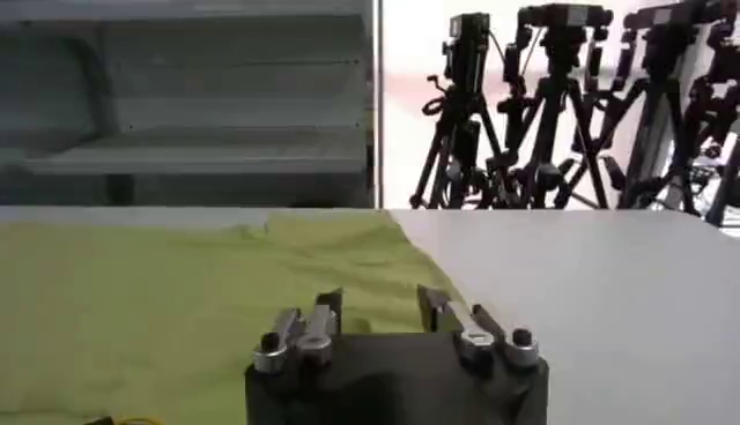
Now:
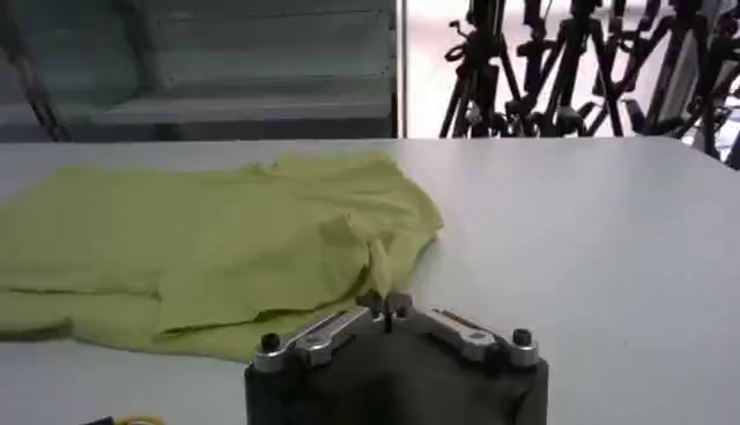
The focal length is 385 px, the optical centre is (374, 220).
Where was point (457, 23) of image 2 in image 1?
[435, 78]
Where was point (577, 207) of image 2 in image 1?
[606, 315]
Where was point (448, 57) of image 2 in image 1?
[425, 110]
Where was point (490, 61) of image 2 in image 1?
[471, 118]
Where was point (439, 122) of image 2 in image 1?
[417, 177]
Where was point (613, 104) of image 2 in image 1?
[592, 160]
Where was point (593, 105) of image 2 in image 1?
[573, 162]
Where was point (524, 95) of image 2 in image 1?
[504, 151]
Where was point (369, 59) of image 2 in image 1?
[343, 110]
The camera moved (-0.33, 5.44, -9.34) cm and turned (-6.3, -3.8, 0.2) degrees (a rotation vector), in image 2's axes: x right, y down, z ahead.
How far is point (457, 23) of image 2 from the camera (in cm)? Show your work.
Same point in image 1: (435, 78)
Lens distortion: small
Without the rotation = (435, 78) rotated by (6.3, 3.8, -0.2) degrees = (465, 25)
Parallax in x = 465 - 457 = 8 px, too small to triangulate
Depth ≈ 110.1 cm
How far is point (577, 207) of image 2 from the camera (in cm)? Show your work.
Same point in image 1: (606, 315)
Lens distortion: small
Without the rotation = (606, 315) rotated by (6.3, 3.8, -0.2) degrees = (637, 273)
Parallax in y = 273 - 207 = 66 px
Pixels from centre = 273 - 220 = 53 px
Depth = (focal length · move down - pixels from centre · move ahead) / parallax = (385 · 5.44 - 53 · (-9.34)) / 66 = (2094.4 - (-495.02)) / 66 = 2589.42 / 66 = 39.2 cm
